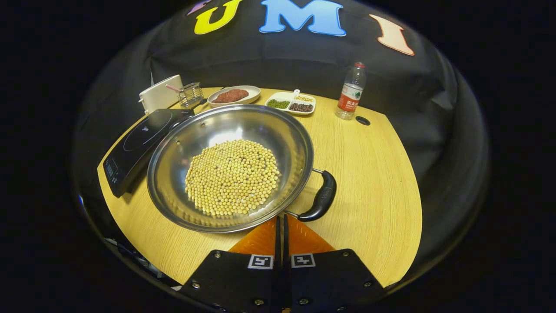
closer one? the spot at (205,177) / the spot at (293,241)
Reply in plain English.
That would be the spot at (293,241).
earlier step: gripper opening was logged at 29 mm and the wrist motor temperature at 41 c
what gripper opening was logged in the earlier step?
it was logged at 29 mm.
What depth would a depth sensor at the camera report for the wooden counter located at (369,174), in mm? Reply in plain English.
I'd say 249 millimeters.
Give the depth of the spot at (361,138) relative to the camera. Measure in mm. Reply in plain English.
About 332 millimeters from the camera.
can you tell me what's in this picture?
it's a fisheye view of a table with a shiny metal pan full of small round yellowish beans or similar, a black flat appliance beside it, some plates of food and a plastic bottle at the back, and big colorful letters on a dark backdrop.
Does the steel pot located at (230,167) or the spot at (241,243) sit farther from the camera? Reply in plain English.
I'd go with the steel pot located at (230,167).
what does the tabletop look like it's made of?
it looks like light-colored wood, or something with a wood grain finish.
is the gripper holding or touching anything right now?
it doesn't clearly hold anything, though its orange fingers are right by the near edge of the metal pan and it's hard to tell if they touch it.
